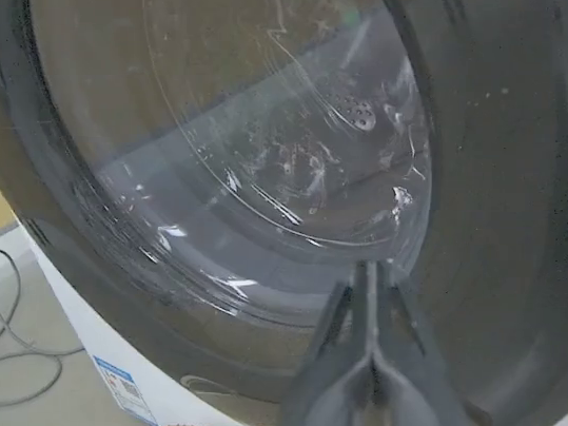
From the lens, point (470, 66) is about 0.186 meters away.
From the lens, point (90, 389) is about 0.815 meters away.
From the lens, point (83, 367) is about 0.863 meters away.
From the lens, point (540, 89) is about 0.167 meters away.
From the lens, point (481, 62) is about 0.182 meters away.
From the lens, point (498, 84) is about 0.180 meters away.
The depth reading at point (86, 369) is 0.856 meters.
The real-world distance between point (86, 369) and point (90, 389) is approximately 0.049 meters.
